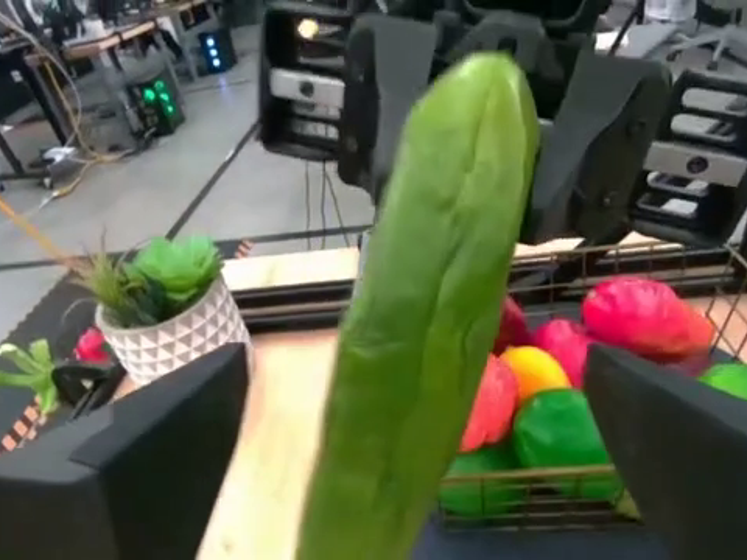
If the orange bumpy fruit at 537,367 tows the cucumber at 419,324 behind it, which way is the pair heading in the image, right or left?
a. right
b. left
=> a
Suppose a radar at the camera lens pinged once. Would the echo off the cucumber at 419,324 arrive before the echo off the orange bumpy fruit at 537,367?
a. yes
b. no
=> a
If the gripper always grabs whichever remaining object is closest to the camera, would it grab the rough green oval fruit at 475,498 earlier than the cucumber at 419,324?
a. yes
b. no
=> b
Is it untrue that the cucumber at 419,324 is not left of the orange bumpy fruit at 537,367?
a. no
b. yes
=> b
